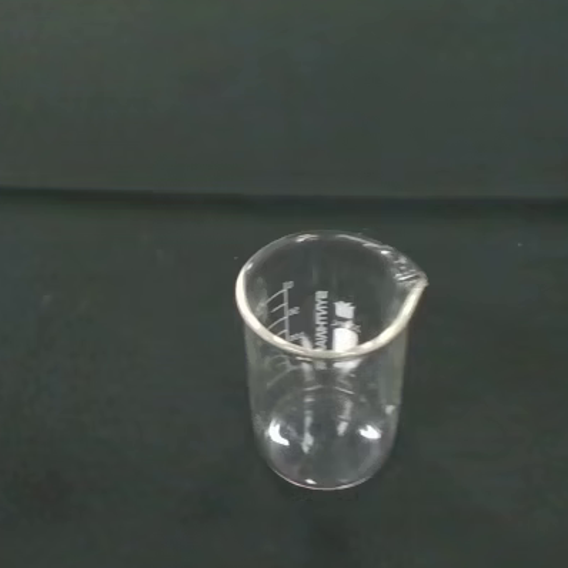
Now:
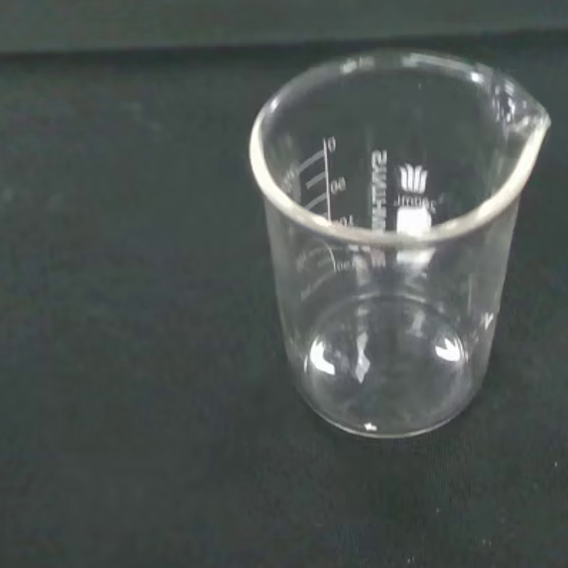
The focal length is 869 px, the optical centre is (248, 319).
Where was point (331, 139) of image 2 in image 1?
[290, 281]
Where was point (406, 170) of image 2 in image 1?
[339, 304]
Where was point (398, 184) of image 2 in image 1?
[334, 313]
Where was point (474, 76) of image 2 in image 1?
[380, 250]
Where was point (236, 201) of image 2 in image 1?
[219, 313]
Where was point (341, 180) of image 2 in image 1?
[296, 308]
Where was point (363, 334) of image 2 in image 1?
[308, 416]
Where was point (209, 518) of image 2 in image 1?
[194, 542]
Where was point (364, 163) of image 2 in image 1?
[311, 298]
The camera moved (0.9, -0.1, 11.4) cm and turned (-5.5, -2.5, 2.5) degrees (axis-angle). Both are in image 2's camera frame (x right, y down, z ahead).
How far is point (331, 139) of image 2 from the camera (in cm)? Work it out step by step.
In image 1: (290, 281)
Lens distortion: small
With the camera's turn undone = (290, 281) rotated by (5.5, 2.5, -2.5) degrees = (325, 194)
Disparity in y = 194 - 139 = 55 px
Pixels from centre = 194 - 319 = -125 px
Depth = (focal length × move down - pixels from centre × move ahead) / disparity = (869 × (-0.1) - (-125) × 11.4) / 55 = (-86.9 - (-1425)) / 55 = 1338.1 / 55 = 24.3 cm
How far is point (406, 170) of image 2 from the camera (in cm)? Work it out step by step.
In image 1: (339, 304)
Lens distortion: small
With the camera's turn undone = (339, 304) rotated by (5.5, 2.5, -2.5) degrees = (376, 215)
Disparity in y = 215 - 170 = 45 px
Pixels from centre = 215 - 319 = -104 px
Depth = (focal length × move down - pixels from centre × move ahead) / disparity = (869 × (-0.1) - (-104) × 11.4) / 45 = (-86.9 - (-1185.6)) / 45 = 1098.7 / 45 = 24.4 cm
